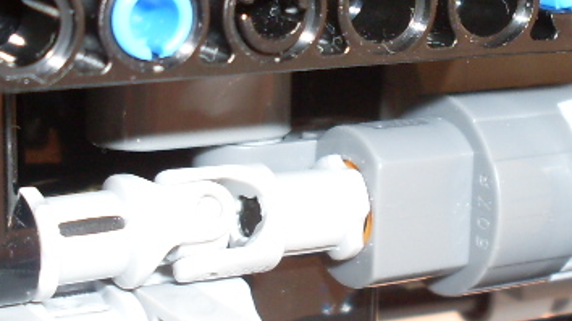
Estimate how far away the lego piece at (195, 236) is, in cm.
12.4
